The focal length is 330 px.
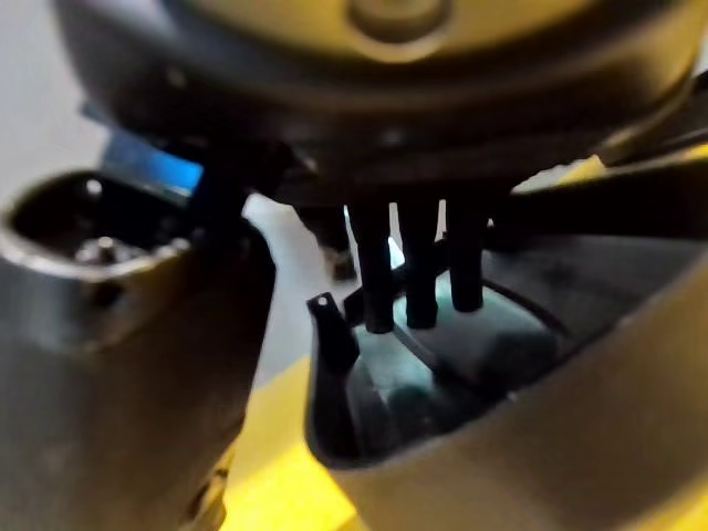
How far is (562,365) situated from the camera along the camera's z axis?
7.1 centimetres

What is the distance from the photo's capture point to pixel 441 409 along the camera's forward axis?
0.136 m

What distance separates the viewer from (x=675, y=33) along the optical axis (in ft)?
0.129

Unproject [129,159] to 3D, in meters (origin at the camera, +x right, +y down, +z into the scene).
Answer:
(-0.044, -0.022, 0.063)

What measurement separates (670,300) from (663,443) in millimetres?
30

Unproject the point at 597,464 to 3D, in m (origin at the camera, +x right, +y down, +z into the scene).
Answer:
(0.049, 0.040, 0.070)

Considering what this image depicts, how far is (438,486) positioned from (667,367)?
55 mm

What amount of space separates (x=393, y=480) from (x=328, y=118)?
3.14 inches

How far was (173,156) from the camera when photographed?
6.4 cm

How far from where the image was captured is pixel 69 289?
49 millimetres

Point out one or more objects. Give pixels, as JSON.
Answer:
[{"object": "dark plastic housing", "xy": [465, 353]}]

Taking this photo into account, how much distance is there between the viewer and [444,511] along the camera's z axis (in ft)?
0.253

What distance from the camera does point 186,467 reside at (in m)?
0.075

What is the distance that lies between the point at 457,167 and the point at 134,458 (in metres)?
0.082

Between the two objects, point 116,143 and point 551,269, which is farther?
point 551,269

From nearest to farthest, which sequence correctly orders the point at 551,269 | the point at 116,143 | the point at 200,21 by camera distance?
1. the point at 200,21
2. the point at 116,143
3. the point at 551,269

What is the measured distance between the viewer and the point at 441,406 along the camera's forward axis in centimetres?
13.8

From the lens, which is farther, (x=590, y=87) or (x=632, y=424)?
(x=632, y=424)
